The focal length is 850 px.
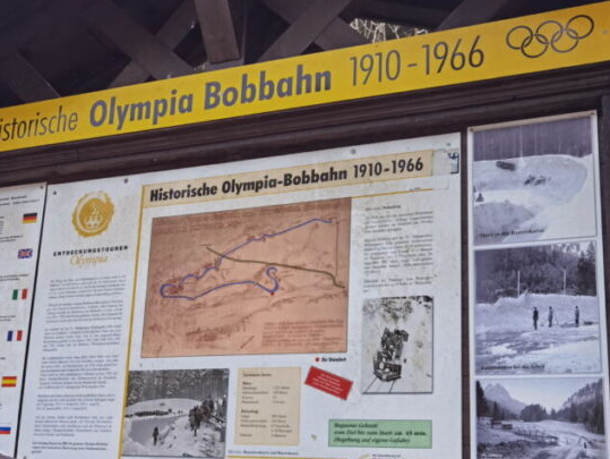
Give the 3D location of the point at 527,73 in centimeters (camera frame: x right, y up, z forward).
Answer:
(77, 54, 315)

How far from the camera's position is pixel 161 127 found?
361cm

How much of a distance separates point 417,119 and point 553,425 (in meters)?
1.22

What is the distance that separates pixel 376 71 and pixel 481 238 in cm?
77

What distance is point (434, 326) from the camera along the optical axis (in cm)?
303

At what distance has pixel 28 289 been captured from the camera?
12.1ft

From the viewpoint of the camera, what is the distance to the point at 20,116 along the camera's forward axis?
3898 mm

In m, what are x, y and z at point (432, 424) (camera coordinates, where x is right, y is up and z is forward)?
(0.43, -0.66, 2.92)

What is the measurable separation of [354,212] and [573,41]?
3.12ft

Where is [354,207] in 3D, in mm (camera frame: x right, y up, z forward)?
(186, 79, 3314)

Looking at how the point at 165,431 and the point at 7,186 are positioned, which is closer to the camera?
the point at 165,431

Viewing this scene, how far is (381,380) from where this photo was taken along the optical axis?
3.03 metres

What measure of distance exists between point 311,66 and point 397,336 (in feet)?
3.70

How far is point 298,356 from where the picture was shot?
3.18 m

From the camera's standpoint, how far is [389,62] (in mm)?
3346

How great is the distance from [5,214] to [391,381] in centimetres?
200

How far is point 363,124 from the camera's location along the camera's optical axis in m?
3.37

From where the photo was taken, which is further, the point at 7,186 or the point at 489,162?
the point at 7,186

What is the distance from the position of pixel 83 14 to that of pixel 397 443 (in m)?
2.46

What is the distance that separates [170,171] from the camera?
367 cm
